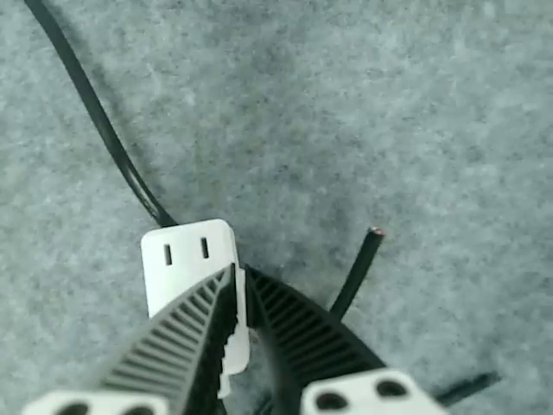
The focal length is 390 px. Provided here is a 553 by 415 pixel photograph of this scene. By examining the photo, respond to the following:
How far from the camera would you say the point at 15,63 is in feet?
0.50

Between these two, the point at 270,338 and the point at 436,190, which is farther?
the point at 436,190

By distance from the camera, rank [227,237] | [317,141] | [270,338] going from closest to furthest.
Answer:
[270,338]
[227,237]
[317,141]

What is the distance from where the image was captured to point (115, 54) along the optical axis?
157mm

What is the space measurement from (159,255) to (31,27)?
10.5 centimetres

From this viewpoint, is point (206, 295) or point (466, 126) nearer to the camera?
point (206, 295)

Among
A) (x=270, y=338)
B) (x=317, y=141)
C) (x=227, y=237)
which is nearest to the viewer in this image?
(x=270, y=338)

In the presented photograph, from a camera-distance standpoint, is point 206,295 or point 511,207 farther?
point 511,207

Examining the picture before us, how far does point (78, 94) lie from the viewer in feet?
0.51

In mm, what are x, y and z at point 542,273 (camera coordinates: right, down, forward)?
(115, 28, 169)

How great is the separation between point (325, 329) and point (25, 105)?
0.473ft

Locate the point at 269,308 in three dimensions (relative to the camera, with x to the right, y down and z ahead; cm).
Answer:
(-0.2, 2.6, 10.2)

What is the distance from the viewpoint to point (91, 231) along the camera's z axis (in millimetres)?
155

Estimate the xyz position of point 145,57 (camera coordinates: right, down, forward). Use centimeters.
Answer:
(-5.2, -6.1, 15.8)

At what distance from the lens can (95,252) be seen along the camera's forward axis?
155 mm

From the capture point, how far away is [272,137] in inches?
6.35

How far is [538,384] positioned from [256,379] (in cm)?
12.2

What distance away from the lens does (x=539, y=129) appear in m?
0.17

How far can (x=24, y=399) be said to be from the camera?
5.90 inches

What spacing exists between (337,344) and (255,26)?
13.1cm

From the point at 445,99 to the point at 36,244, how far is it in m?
0.18

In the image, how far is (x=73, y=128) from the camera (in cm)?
15.6

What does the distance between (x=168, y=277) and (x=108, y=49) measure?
0.10 meters
